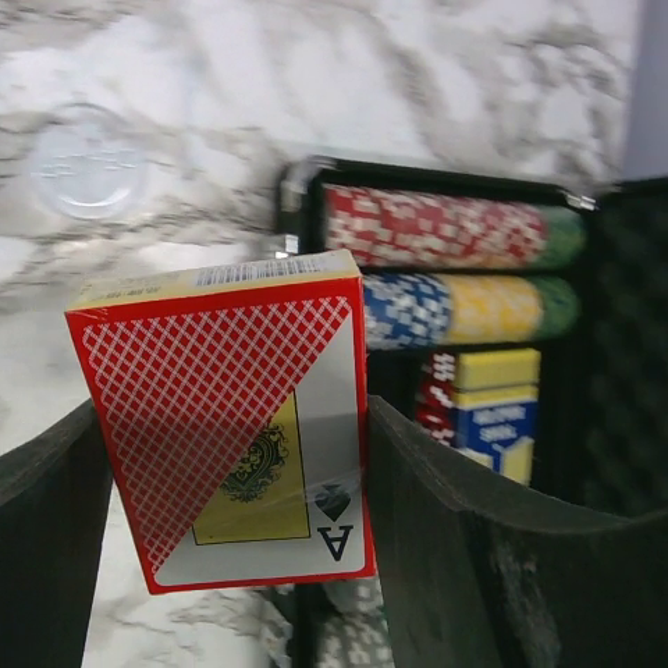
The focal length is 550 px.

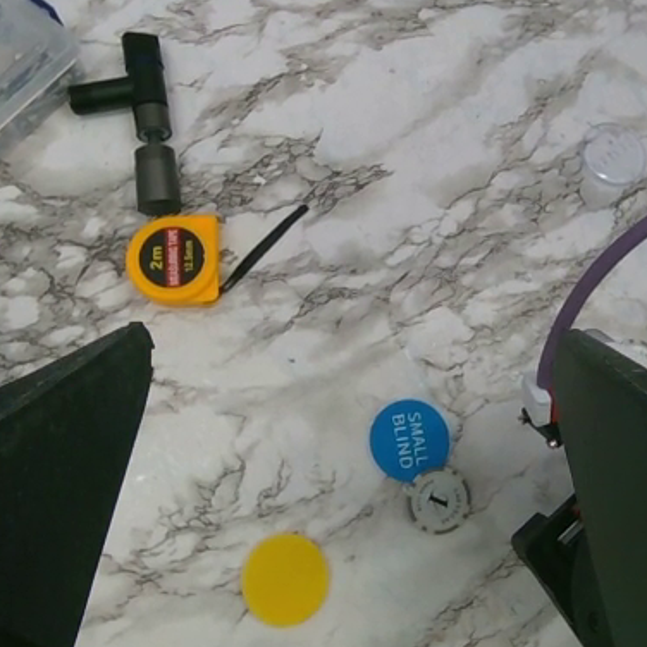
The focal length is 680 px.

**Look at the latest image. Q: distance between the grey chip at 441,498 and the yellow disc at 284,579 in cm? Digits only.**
10.3

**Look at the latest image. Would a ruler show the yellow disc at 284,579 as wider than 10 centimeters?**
no

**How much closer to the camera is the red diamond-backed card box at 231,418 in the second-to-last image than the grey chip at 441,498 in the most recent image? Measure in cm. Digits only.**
28.2

